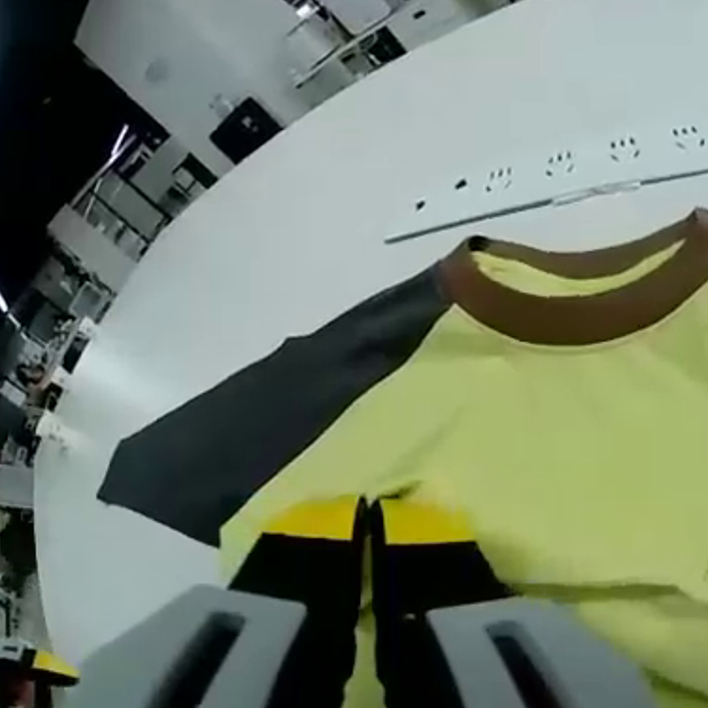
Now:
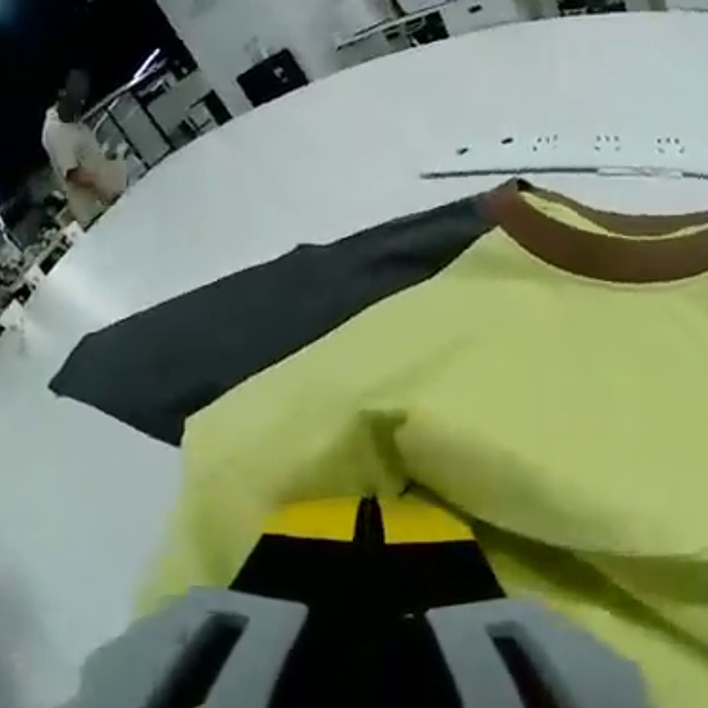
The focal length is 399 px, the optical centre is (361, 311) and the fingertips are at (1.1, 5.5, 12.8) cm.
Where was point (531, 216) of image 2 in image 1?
[487, 287]
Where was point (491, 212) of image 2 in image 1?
[448, 287]
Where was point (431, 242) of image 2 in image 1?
[397, 328]
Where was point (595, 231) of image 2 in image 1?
[553, 291]
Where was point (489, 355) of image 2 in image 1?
[463, 443]
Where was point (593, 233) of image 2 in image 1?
[551, 296]
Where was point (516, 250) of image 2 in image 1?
[476, 327]
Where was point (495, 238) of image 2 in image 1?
[455, 317]
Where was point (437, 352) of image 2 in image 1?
[421, 441]
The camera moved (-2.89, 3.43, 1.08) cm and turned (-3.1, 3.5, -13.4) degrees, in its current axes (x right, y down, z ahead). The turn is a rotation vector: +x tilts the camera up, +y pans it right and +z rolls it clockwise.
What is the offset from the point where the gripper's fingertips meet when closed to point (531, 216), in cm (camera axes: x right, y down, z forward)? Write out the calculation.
Match in image 1: (487, 287)
Lens distortion: too large to triangulate
Estimated depth ≈ 16.3 cm
Right of the camera ≈ 7.6 cm
Down from the camera ≈ -4.2 cm
Offset = (right, down, depth) - fingertips = (7.6, -4.2, 16.3) - (1.1, 5.5, 12.8) = (6.5, -9.7, 3.5) cm
If I closed now, would that point be between the fingertips? no
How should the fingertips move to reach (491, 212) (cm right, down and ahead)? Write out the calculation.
Match in image 1: (448, 287)
Lens distortion: too large to triangulate
Estimated depth ≈ 17.9 cm
Right of the camera ≈ 6.2 cm
Down from the camera ≈ -4.7 cm
Offset = (right, down, depth) - fingertips = (6.2, -4.7, 17.9) - (1.1, 5.5, 12.8) = (5.1, -10.2, 5.1) cm
If I closed now, would that point be between the fingertips? no
